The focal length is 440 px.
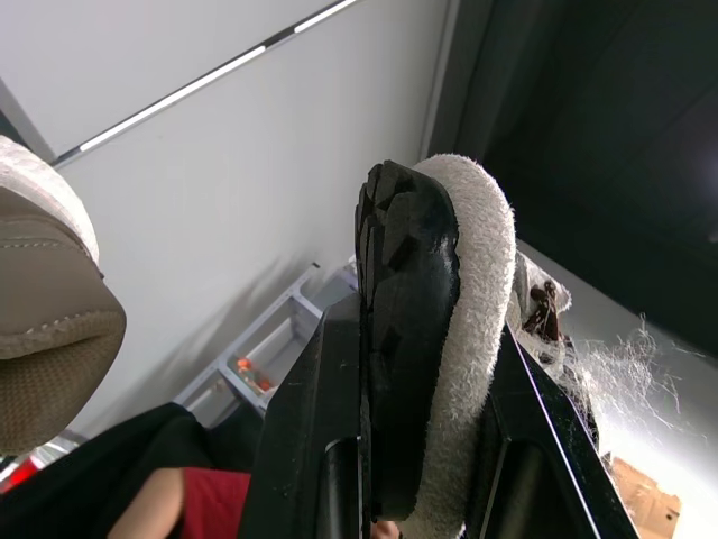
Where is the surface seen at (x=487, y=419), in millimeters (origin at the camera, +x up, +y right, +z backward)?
(-21, 18, -61)

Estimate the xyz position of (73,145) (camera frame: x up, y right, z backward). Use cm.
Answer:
(24.2, -55.1, -82.7)

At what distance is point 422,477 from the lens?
66 mm

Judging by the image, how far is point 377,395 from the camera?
0.065m

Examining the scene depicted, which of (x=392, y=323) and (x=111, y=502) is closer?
(x=392, y=323)

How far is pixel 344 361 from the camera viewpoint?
0.066 m

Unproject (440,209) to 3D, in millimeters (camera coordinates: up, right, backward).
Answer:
(9, 12, -67)

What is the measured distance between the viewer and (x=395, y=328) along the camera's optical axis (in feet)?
0.214

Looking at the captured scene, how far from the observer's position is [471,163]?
0.076m

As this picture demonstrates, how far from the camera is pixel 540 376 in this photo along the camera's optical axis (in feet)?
0.213

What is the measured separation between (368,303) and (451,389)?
0.021 meters

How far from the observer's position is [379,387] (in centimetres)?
6.5

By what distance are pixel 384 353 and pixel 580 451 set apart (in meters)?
0.029

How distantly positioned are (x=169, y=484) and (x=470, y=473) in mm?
901

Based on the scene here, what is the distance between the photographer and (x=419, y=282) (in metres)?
0.064

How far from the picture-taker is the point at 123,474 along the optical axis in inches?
34.67

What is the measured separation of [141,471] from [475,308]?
0.991 metres

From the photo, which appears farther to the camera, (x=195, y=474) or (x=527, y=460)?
(x=195, y=474)

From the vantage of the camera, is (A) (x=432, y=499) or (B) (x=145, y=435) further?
(B) (x=145, y=435)

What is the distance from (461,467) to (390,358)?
0.019 meters
